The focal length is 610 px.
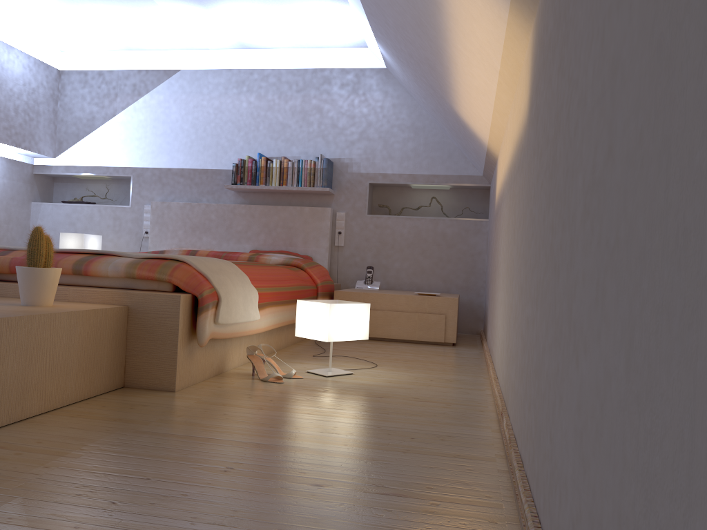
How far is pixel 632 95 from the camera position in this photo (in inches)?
24.2

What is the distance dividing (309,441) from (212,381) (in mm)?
904

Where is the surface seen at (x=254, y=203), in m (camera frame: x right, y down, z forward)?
(-0.87, -0.54, 5.39)

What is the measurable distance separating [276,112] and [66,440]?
4.17 metres

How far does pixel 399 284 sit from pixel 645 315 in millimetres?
4617

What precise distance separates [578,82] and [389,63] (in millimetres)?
4130

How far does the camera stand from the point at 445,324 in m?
4.14

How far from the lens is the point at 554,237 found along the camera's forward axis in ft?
3.70

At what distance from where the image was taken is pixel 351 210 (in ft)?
17.2

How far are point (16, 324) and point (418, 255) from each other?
146 inches

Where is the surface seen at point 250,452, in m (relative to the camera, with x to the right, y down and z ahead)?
(-0.27, 0.49, 1.59)

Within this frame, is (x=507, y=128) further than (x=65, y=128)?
No

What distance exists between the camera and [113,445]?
5.20ft

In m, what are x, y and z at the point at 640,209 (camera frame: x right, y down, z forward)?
(0.27, -0.05, 0.57)

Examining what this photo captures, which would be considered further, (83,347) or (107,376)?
(107,376)

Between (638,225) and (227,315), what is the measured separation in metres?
2.12

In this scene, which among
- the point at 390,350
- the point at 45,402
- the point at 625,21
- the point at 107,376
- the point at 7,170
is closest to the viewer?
the point at 625,21

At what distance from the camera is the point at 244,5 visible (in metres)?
4.50

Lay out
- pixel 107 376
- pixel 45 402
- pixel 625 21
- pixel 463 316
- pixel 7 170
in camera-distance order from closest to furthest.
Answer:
pixel 625 21 → pixel 45 402 → pixel 107 376 → pixel 463 316 → pixel 7 170

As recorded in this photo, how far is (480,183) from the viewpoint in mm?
5040

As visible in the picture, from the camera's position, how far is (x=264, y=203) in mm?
5374

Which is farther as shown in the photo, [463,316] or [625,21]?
[463,316]

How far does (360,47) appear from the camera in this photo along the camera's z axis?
5.24m
